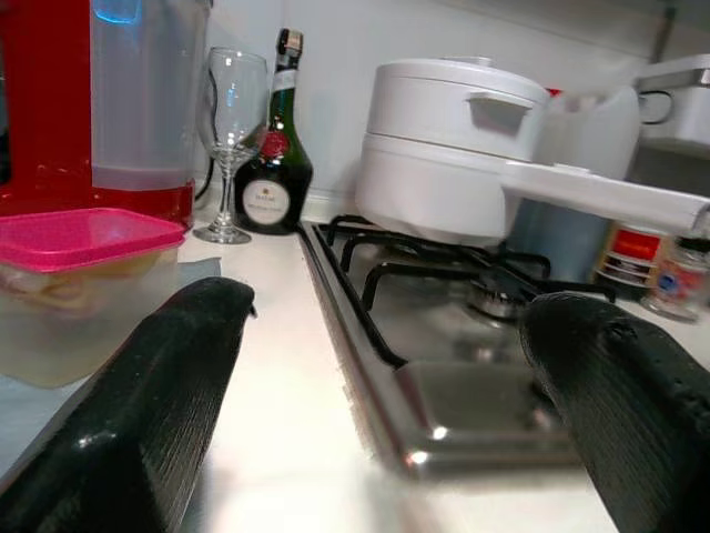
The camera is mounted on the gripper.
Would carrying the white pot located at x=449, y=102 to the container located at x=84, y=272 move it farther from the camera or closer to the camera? Closer.
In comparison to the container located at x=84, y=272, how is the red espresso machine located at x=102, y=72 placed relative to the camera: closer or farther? Farther.
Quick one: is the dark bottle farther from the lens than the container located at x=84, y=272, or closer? Farther.
